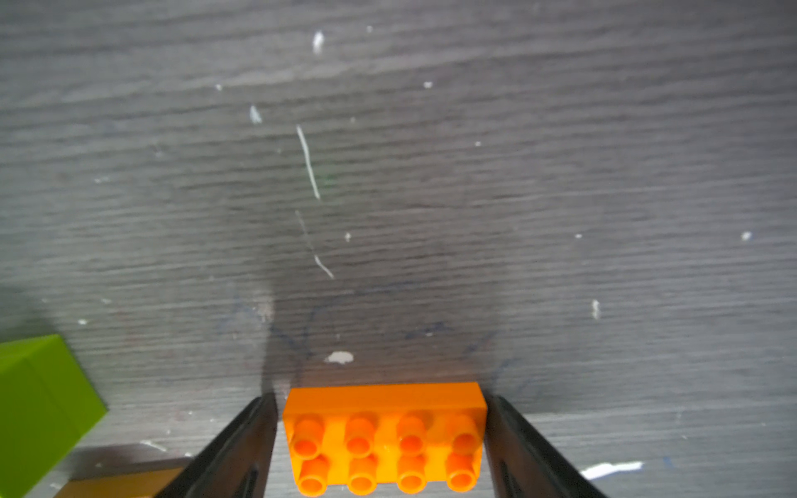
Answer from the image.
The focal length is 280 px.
What's the z-distance of the orange brick located at column 385, row 434 from the camera in cm?
=> It's roughly 8.7 cm from the lens.
